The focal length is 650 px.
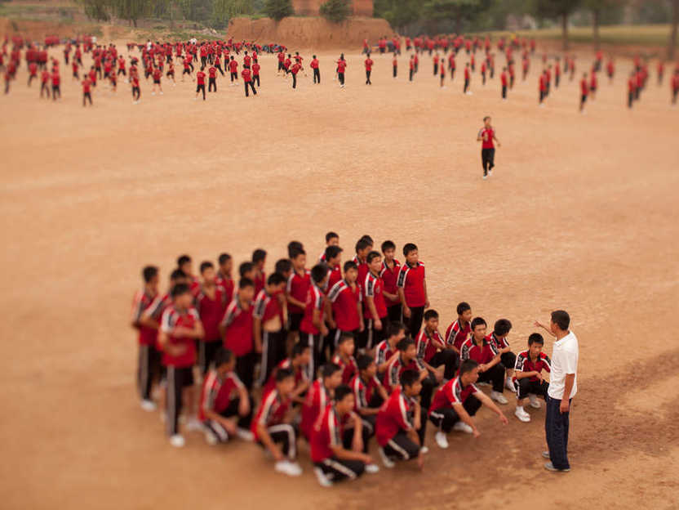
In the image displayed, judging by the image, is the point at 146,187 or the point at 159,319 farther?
the point at 146,187

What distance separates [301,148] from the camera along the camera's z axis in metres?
7.09

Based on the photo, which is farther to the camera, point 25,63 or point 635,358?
point 635,358

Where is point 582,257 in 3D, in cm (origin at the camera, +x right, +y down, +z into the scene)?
(366, 3, 971)

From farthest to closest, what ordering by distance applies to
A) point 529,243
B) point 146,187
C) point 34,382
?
1. point 529,243
2. point 146,187
3. point 34,382

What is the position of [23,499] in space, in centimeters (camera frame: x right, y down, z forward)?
(-216, 167, 446)

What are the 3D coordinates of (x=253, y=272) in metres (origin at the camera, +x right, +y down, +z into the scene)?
(-0.72, 0.15, 5.41)

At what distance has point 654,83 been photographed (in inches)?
556

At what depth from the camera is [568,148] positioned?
12.3 meters

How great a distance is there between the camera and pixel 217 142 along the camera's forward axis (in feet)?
21.4

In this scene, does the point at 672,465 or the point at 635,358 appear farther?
the point at 635,358

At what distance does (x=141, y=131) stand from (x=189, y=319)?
7.21 feet

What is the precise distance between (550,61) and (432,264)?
10168 mm

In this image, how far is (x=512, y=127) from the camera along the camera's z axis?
11953 millimetres

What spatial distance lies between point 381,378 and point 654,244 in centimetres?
708

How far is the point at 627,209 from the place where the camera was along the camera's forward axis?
11.4m

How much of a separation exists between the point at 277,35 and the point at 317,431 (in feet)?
14.3

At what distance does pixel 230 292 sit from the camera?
5.42 meters

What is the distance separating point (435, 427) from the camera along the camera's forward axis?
597 centimetres

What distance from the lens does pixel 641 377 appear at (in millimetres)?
7358

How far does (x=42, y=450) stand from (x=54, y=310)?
3.36ft

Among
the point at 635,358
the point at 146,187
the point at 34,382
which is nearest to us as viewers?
the point at 34,382

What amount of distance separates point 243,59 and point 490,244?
4.27m
